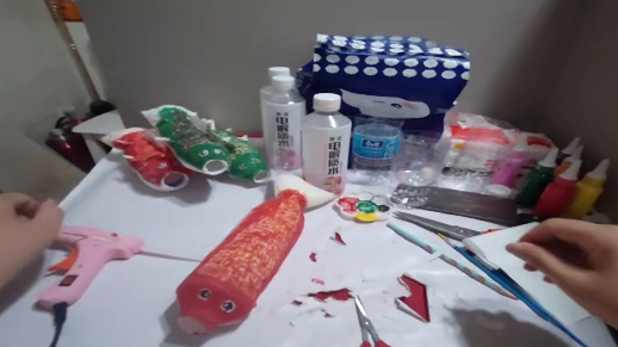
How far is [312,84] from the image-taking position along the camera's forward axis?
59.5cm

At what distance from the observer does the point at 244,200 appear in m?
0.532

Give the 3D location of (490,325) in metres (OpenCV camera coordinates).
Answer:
(0.168, 0.185, 0.328)

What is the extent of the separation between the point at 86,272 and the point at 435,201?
435mm

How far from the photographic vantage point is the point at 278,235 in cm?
37.4

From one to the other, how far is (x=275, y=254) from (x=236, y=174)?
0.774 ft

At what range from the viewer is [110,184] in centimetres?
58.4

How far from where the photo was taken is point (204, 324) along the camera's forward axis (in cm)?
29.4

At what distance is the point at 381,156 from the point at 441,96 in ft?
0.442

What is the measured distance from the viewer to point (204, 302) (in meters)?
0.295

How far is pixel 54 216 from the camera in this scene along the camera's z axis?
0.375 m

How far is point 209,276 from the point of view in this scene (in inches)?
12.11

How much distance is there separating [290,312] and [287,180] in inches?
8.63

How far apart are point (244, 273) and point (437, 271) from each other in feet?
0.676

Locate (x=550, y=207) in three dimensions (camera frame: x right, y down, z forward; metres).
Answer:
(0.325, 0.061, 0.474)

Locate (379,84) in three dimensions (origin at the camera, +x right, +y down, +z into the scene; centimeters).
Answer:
(9.8, -15.9, 49.6)

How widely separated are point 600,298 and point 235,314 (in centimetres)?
26.0

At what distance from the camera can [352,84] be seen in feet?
1.657
